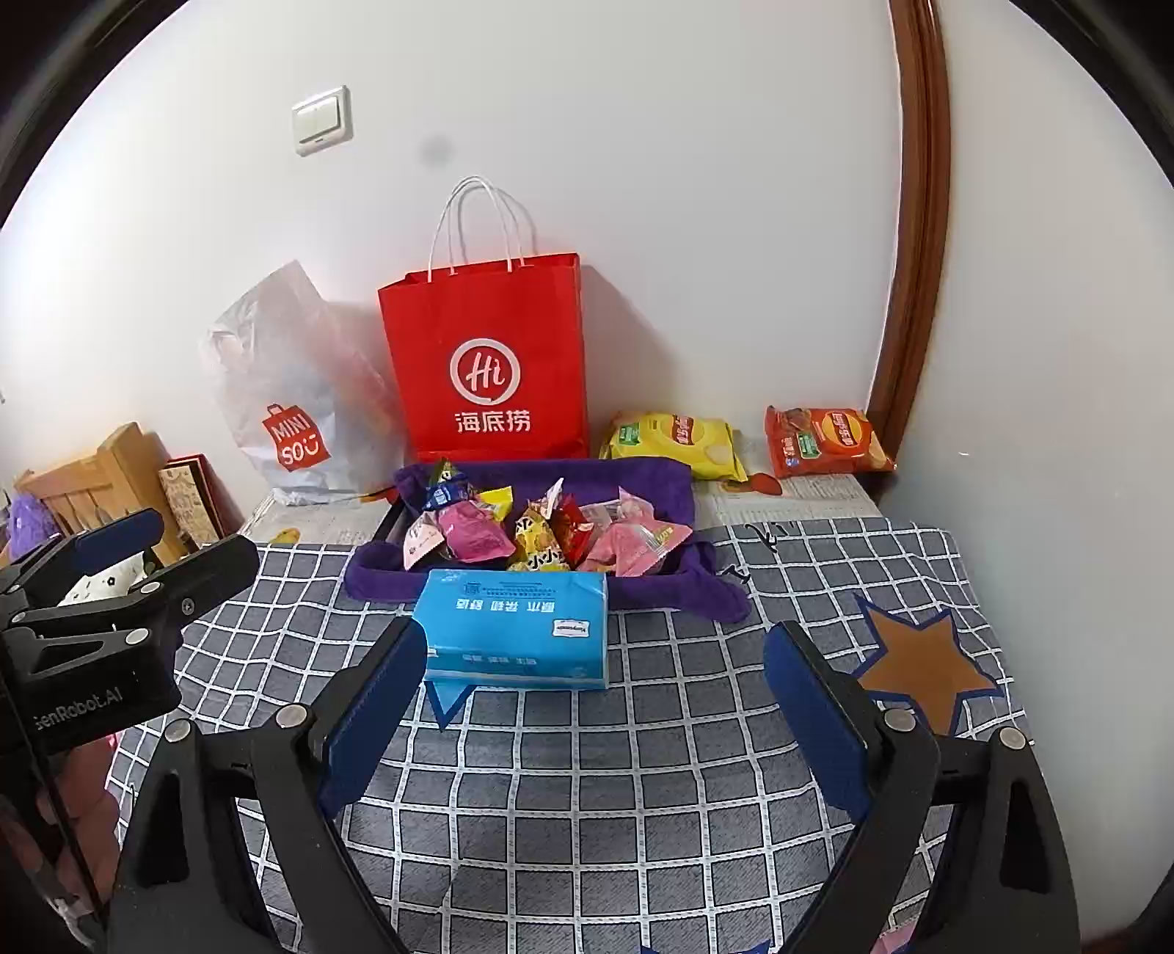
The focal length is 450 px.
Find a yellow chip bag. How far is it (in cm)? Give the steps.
Pixel: (672, 436)
Opposite edges: (608, 438), (737, 453)
Apparent size = √((737 - 608)² + (453 - 438)²) = 130 px
Real size ≈ 17.2 cm
Distance = focal length · real size / apparent size = 450 · 17.2 / 130 = 59.5 cm
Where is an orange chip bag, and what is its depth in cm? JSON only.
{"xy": [825, 438], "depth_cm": 58.2}
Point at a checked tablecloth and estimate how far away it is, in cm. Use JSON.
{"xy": [660, 770], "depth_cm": 27.8}
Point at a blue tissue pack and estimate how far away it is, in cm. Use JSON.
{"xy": [517, 627], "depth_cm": 32.3}
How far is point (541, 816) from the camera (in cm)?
24.4
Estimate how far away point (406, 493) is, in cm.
51.4
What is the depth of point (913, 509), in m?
0.577
